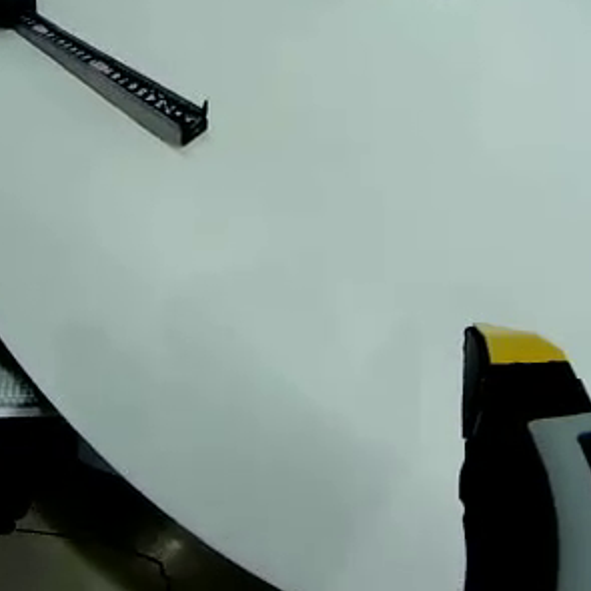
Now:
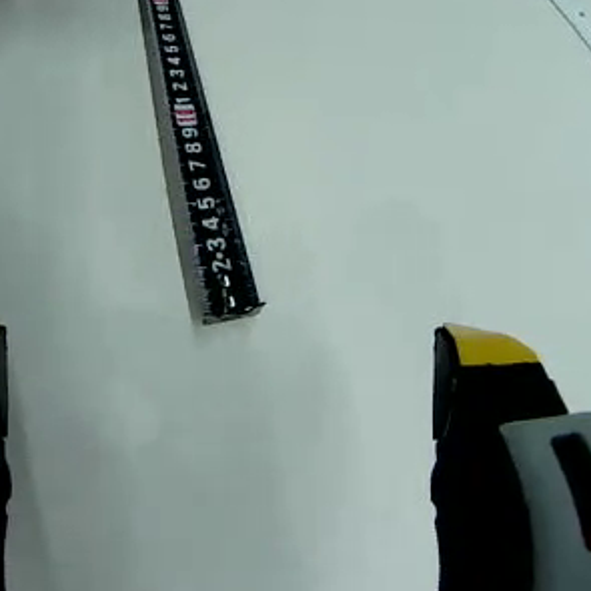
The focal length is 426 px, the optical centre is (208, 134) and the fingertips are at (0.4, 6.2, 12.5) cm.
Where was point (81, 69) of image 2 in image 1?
[13, 94]
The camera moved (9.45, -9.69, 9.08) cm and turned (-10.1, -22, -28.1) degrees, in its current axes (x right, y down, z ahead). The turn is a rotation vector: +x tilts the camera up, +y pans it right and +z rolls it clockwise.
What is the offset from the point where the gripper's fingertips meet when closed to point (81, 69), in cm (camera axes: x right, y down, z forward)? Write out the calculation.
Match in image 1: (13, 94)
Lens distortion: large, but it has little effect on this depth
Without the rotation = (13, 94) rotated by (10.1, 22, 28.1) degrees = (236, -22)
Parallax in x = 236 - 81 = 155 px
Pixels from centre = 236 - 208 = 28 px
Depth = (focal length * move right - pixels from centre * move ahead) / parallax = (426 * 9.45 - 28 * 9.08) / 155 = (4025.7 - 254.24) / 155 = 3771.46 / 155 = 24.3 cm
Right of the camera ≈ -7.6 cm
Down from the camera ≈ -3.9 cm
From the fingertips = (right, down, depth) - fingertips = (-7.6, -3.9, 24.3) - (0.4, 6.2, 12.5) = (-8.0, -10.1, 11.8) cm
If I closed now, would that point be between the fingertips? no
